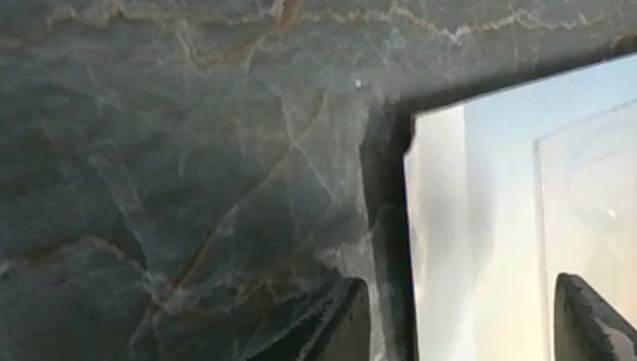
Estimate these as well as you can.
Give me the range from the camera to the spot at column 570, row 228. 18.7 cm.
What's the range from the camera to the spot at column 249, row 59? 13.1 cm.
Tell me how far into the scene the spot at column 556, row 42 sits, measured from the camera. 17.5 cm.
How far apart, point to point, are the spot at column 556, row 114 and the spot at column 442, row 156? 3.8 cm.
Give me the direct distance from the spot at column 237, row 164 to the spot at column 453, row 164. 5.0 cm.
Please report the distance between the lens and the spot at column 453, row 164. 15.9 cm.
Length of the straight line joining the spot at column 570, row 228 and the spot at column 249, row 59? 10.0 cm.
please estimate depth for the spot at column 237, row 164 13.3 cm.
